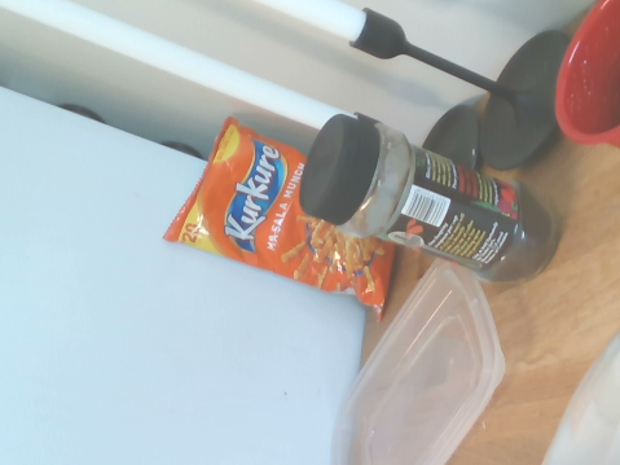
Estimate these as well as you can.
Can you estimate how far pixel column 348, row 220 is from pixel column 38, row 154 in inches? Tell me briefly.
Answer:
Roughly 13.7 inches in a straight line.
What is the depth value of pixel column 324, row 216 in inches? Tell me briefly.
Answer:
Pixel column 324, row 216 sits about 18.2 inches away.
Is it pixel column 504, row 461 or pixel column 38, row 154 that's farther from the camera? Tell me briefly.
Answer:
That would be pixel column 38, row 154.
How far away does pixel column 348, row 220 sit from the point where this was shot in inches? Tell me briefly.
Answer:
Somewhere near 18.1 inches.
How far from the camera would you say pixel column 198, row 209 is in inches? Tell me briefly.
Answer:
Pixel column 198, row 209 sits about 27.1 inches away.
